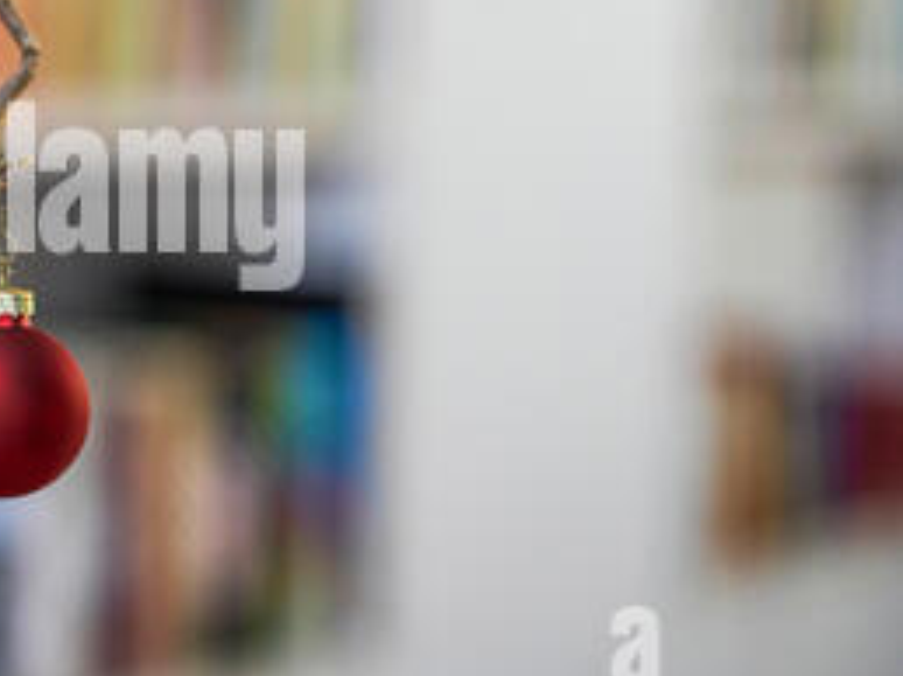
Prompt: How far is the red christmas ball ornament seen at (x=1, y=401) away from the ornament hanging loop seen at (x=1, y=208)?
A: 6.3 cm
B: 1.4 cm
C: 2.9 cm
Response: A

